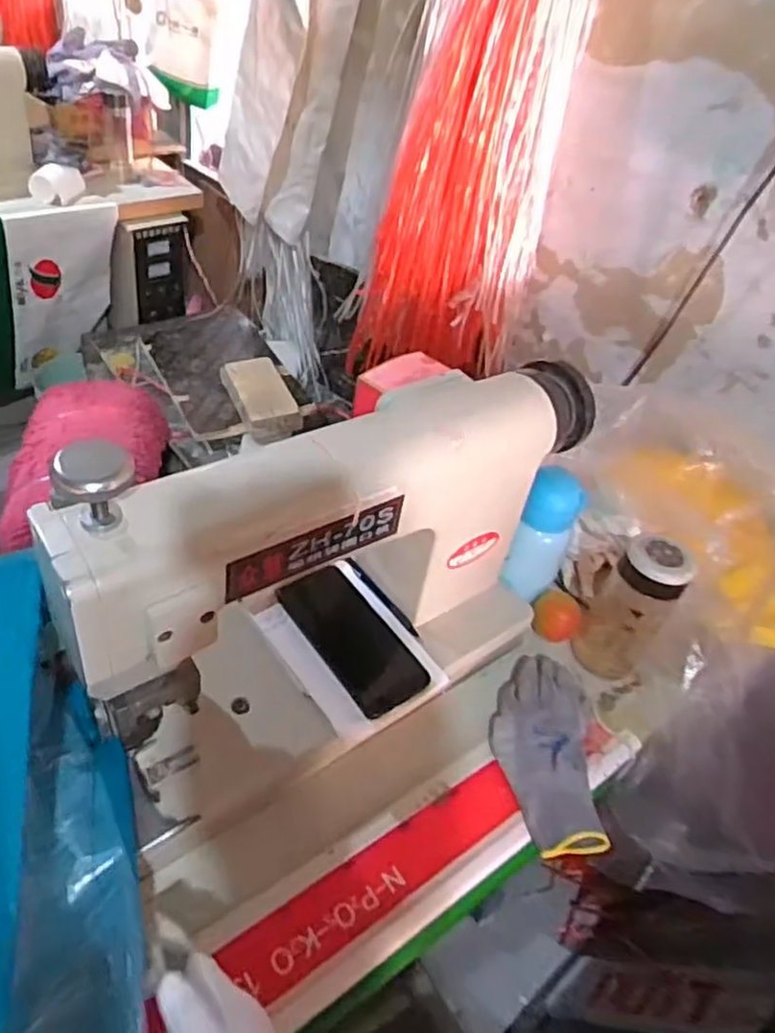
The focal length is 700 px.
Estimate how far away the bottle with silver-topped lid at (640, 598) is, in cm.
73.4
